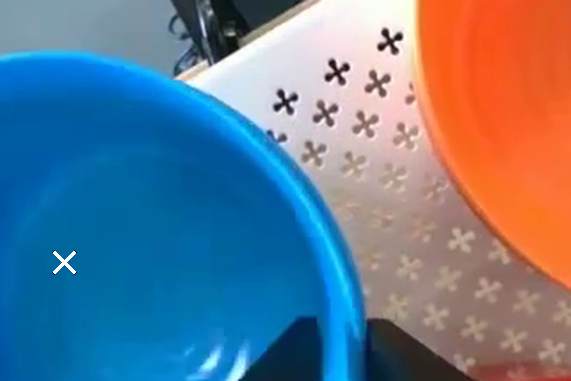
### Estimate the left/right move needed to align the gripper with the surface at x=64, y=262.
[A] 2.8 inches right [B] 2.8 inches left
[B]

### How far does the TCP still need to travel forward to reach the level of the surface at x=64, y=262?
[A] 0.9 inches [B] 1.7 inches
[B]

